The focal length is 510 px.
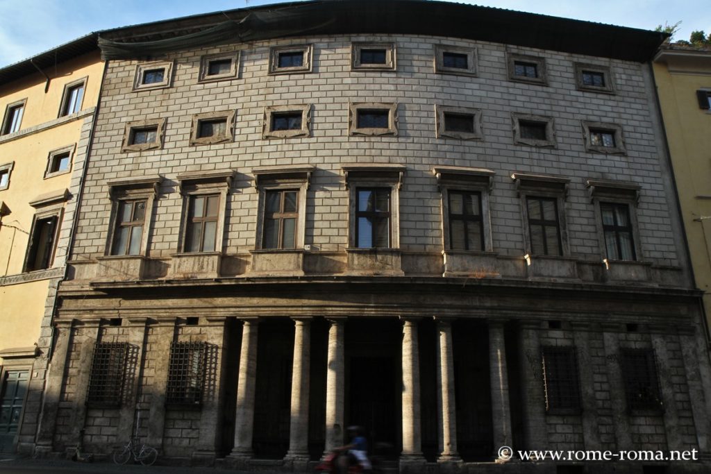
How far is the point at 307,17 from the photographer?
1850 centimetres

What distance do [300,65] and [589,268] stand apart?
40.0 feet

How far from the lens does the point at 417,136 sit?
1727 cm

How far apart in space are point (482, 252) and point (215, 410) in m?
9.22

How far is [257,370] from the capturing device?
16656 mm

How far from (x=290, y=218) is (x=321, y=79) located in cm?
534

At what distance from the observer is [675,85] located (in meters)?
19.6

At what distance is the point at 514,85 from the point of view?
18.5 meters

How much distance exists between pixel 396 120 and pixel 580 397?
10452 mm

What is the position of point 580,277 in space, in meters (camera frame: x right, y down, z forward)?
(7.12, 1.30, 16.17)

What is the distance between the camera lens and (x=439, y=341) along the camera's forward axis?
15109 millimetres

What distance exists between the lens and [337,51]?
1848cm

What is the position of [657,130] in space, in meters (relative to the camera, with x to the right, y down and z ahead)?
(11.12, -3.94, 18.80)

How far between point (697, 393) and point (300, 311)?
40.2 feet

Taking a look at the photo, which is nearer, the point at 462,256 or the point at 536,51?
the point at 462,256

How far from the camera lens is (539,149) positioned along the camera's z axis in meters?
17.7

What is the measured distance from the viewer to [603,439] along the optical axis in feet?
48.4

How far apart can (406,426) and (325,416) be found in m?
2.48

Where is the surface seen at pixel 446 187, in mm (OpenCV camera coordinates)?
(2958, -1632, 16641)

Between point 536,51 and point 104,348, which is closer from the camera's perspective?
point 104,348
